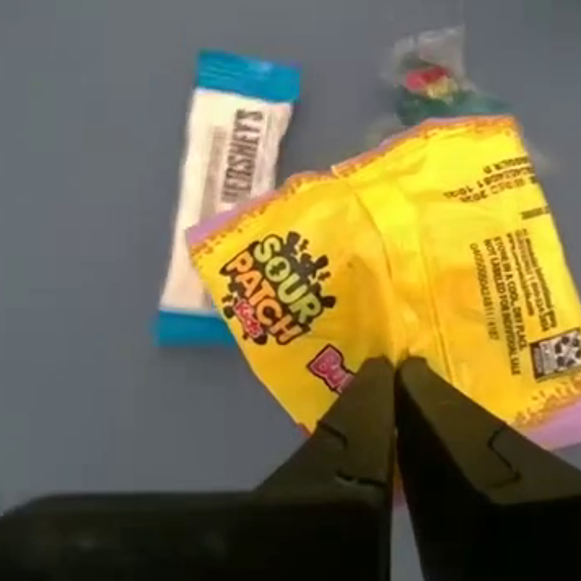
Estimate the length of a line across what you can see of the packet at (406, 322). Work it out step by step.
Actual size ~ 7.0 cm
Opposite edges: (263, 380), (563, 260)
Apparent size = sqrt((563 - 263)**2 + (380 - 260)**2) = 323 px
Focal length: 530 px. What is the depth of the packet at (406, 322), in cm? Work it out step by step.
Distance = focal length * actual size / apparent size = 530 * 7.0 / 323 = 11.5 cm
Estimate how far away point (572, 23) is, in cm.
19.4
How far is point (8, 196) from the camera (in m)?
0.166
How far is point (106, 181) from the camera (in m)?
0.170
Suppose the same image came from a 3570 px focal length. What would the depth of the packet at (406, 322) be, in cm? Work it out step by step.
Distance = focal length * actual size / apparent size = 3570 * 7.0 / 323 = 77.4 cm
